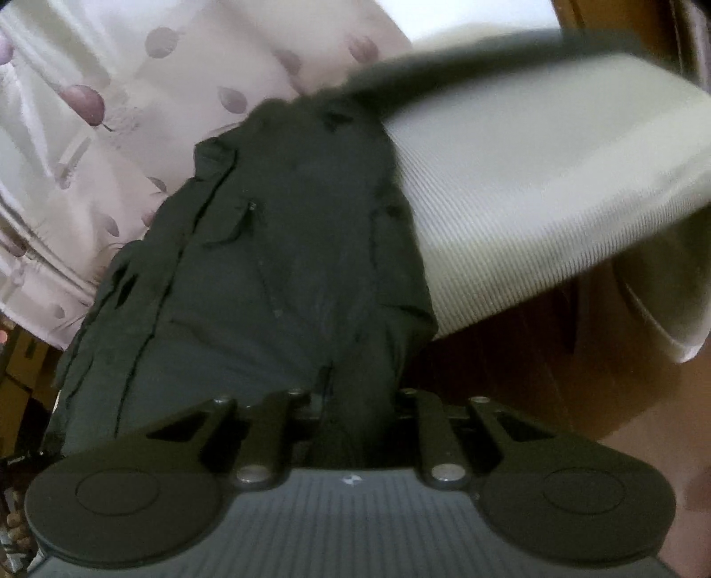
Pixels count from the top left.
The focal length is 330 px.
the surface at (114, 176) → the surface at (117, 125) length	18.1 centimetres.
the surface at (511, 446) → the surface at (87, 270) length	112.2 centimetres.
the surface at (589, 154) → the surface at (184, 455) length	25.6 centimetres.
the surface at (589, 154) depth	16.5 centimetres.
